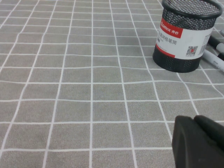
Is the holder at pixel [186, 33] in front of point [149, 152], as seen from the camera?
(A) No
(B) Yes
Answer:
(A) No
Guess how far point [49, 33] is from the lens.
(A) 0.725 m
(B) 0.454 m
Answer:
(B) 0.454 m
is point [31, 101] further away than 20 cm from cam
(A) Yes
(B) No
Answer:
(A) Yes
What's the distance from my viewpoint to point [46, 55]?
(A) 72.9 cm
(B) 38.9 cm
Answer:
(B) 38.9 cm
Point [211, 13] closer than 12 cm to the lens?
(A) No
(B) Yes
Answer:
(A) No
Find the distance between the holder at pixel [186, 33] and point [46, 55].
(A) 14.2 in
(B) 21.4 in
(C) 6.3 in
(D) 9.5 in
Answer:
(D) 9.5 in
